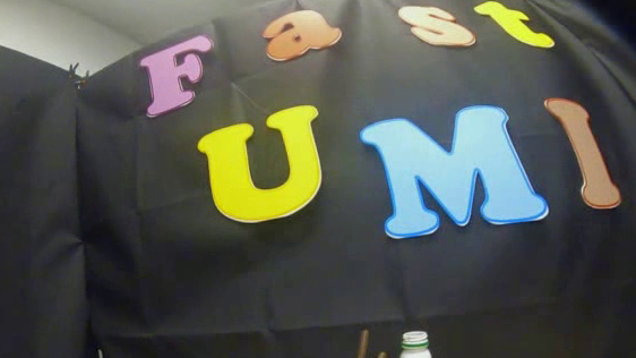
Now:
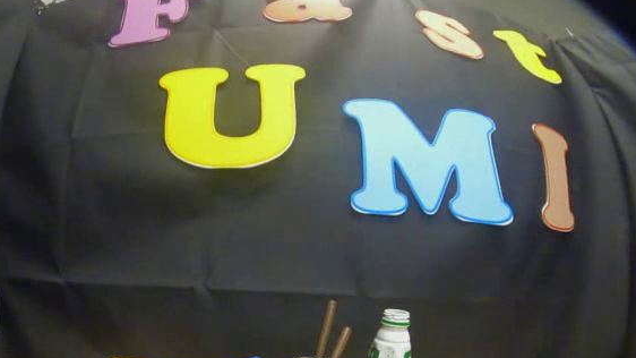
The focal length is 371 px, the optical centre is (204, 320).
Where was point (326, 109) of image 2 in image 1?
[345, 141]
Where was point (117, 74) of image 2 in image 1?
[161, 143]
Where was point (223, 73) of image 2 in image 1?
[248, 127]
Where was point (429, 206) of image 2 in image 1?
[460, 217]
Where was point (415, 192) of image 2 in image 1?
[444, 205]
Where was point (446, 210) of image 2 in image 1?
[478, 217]
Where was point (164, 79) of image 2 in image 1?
[201, 144]
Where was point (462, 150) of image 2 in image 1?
[480, 150]
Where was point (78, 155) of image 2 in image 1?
[147, 225]
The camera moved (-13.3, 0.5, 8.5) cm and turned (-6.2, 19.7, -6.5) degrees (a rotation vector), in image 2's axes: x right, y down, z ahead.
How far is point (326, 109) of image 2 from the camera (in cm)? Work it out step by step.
Same point in image 1: (345, 141)
Lens distortion: too large to triangulate
Estimated depth ~ 60.1 cm
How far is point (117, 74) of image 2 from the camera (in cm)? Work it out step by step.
Same point in image 1: (161, 143)
Lens distortion: too large to triangulate
Estimated depth ~ 66.4 cm
